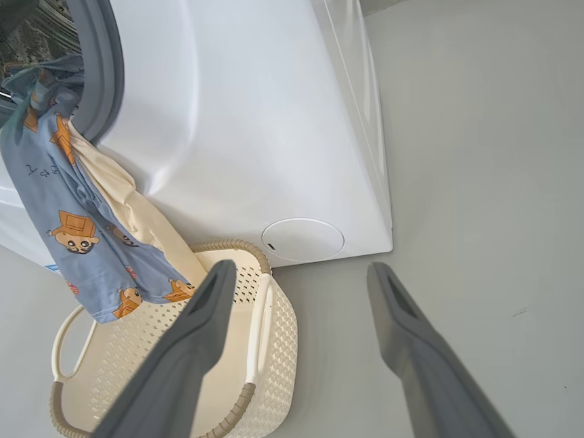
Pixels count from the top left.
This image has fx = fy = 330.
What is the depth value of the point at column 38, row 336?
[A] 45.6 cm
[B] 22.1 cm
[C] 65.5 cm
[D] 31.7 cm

[C] 65.5 cm

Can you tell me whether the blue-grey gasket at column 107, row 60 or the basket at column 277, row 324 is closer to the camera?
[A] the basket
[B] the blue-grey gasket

[B] the blue-grey gasket

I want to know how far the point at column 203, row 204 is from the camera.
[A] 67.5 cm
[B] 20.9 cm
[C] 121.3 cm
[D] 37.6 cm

[D] 37.6 cm

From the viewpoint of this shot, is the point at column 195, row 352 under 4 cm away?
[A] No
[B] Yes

[A] No

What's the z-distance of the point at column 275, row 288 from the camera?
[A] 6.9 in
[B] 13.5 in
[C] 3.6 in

[B] 13.5 in

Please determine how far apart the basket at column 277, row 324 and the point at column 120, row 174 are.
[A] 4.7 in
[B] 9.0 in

[B] 9.0 in

